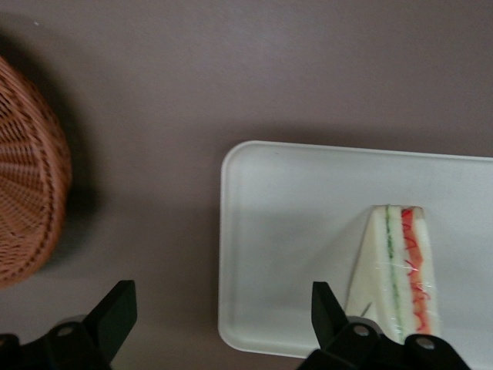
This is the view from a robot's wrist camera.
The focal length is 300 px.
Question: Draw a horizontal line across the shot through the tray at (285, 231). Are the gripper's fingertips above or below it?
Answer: below

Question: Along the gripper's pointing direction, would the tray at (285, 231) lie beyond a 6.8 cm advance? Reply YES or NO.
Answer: YES

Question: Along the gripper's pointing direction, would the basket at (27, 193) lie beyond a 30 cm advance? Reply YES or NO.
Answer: NO

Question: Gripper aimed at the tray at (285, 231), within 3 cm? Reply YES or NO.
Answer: NO

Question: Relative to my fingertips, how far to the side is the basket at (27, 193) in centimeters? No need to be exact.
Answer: left: 23 cm

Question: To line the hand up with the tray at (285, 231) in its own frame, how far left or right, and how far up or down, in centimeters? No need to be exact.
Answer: right: 5 cm and down: 2 cm

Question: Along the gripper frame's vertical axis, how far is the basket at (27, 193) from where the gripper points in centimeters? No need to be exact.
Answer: up: 2 cm

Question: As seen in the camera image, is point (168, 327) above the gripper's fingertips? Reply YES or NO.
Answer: NO

